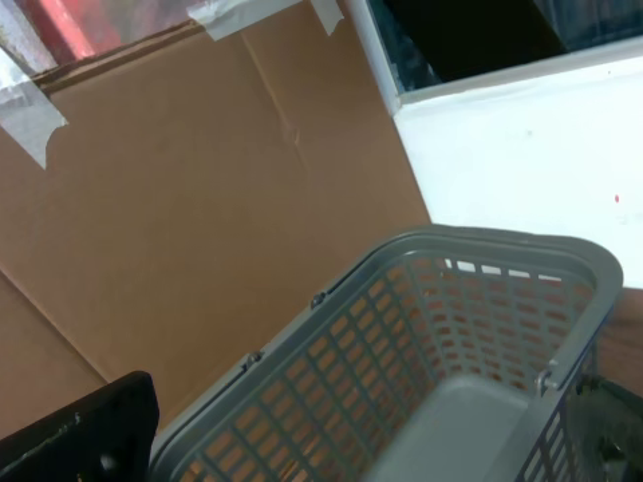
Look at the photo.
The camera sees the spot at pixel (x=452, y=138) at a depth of 73.4 centimetres.
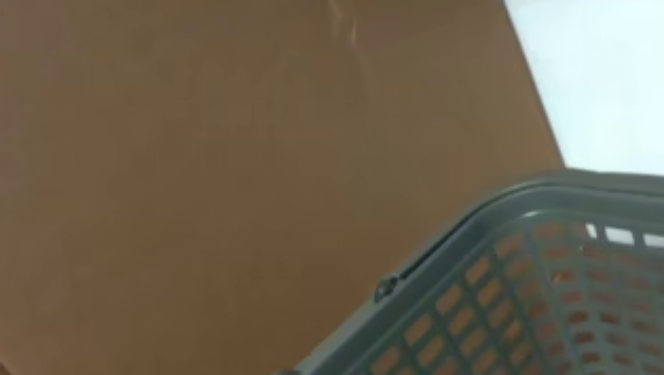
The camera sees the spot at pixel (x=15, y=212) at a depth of 50.5 centimetres.
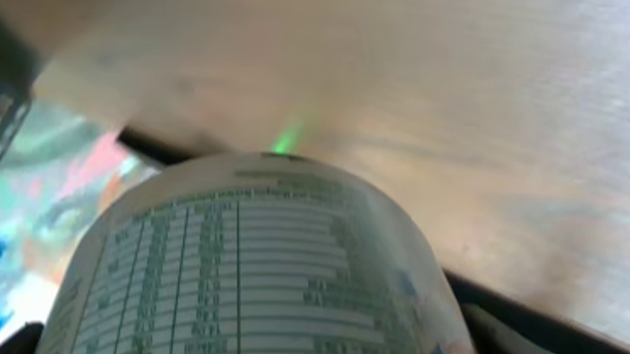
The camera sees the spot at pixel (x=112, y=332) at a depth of 6.2 centimetres.
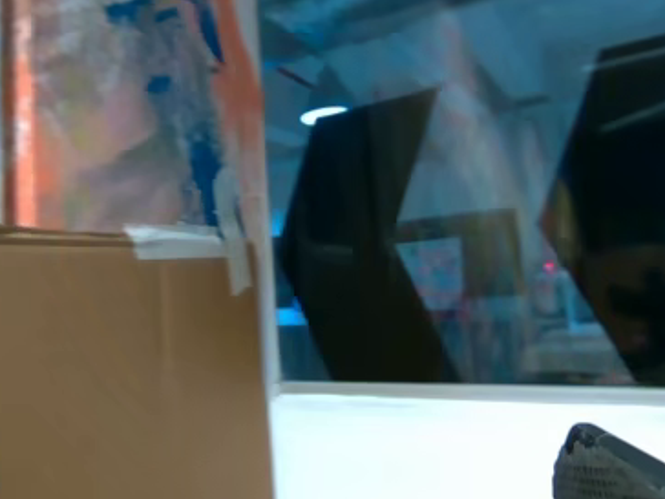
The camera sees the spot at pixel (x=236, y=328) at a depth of 89.1 centimetres.
